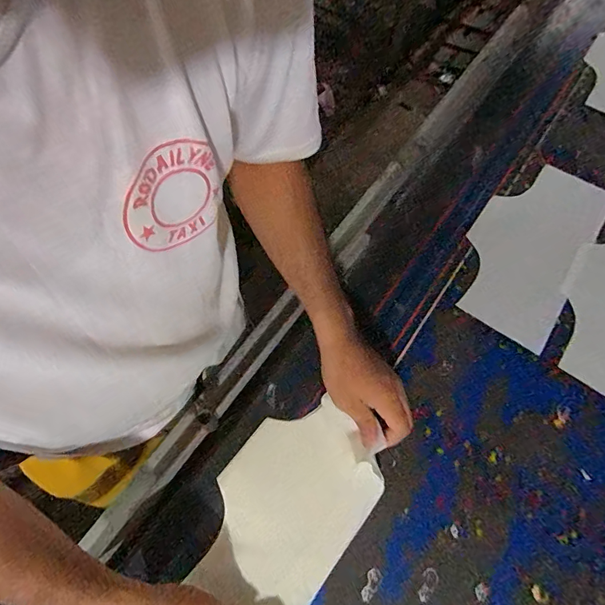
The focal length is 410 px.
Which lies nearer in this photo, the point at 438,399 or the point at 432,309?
the point at 438,399

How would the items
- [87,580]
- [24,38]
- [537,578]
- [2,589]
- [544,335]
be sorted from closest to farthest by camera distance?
[24,38] → [2,589] → [87,580] → [537,578] → [544,335]

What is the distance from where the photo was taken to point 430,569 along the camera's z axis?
1.530ft

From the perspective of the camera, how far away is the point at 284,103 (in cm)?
34.8

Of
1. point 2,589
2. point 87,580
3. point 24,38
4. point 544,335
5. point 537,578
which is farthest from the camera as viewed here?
point 544,335

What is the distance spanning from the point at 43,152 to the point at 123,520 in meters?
0.456

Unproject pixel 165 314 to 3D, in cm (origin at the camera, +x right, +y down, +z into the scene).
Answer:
(-11.9, 1.0, 34.9)

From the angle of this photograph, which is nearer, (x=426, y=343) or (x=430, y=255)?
(x=426, y=343)

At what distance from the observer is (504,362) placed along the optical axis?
0.567 metres

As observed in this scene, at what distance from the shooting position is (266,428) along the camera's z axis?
526 millimetres

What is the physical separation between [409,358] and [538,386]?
6.73 inches

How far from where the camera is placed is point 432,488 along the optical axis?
503mm

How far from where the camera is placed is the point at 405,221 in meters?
0.666

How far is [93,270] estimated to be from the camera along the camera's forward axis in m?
0.248

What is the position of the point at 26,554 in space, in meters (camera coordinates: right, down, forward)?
(-0.235, 0.214, 0.333)

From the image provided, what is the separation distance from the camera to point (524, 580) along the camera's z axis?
464mm

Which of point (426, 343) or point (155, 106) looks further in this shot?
point (426, 343)

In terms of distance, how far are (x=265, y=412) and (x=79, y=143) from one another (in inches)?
16.25

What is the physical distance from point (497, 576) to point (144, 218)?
527 mm

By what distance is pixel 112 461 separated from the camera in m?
0.569

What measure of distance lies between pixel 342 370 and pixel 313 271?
11.3 cm

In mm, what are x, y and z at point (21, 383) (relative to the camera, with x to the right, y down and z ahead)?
(-187, 54, 262)

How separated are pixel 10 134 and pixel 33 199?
3.2 centimetres
